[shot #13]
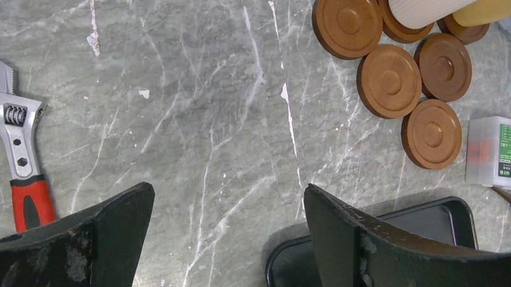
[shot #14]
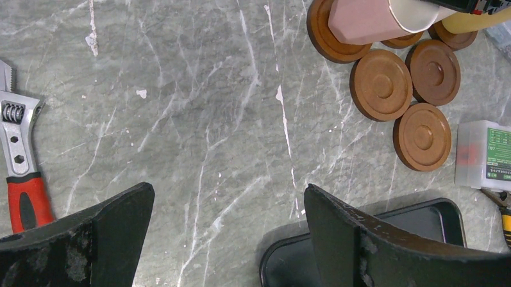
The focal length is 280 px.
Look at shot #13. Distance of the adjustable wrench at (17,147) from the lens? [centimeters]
28.1
